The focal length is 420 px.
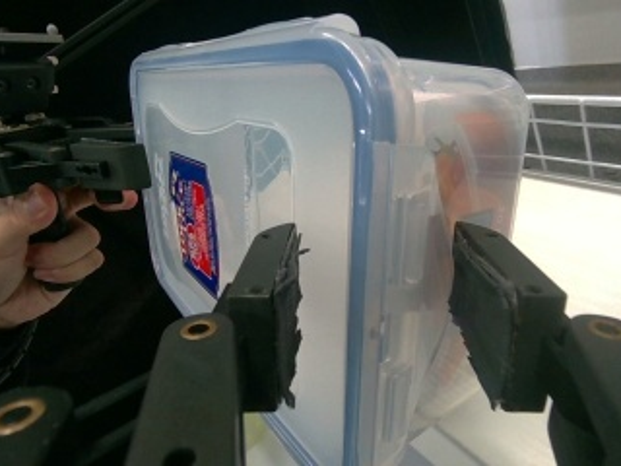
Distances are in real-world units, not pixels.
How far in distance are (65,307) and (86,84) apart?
0.602 meters

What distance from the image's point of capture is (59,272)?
0.283 meters

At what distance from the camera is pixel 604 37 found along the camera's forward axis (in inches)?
55.64

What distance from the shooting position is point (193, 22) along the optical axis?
1145 mm

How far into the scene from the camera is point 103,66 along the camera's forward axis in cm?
106.8

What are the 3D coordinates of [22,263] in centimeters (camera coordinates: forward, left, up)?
(26.9, 17.6, -1.9)

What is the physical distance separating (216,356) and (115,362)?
4.727 feet

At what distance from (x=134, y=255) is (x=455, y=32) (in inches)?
51.35

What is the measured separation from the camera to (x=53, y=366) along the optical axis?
1.217 meters

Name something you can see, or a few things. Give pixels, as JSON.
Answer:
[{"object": "container", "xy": [259, 125]}]

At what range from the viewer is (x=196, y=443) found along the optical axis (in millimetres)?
47

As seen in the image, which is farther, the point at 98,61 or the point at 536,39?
the point at 536,39

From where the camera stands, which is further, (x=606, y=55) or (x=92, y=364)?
(x=606, y=55)

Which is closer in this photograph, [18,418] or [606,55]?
[18,418]

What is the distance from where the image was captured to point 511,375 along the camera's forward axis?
74 mm

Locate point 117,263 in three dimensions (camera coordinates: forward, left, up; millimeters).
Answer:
(1260, 558, -88)

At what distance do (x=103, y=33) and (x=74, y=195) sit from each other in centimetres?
95.2

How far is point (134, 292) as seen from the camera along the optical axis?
131.5 centimetres
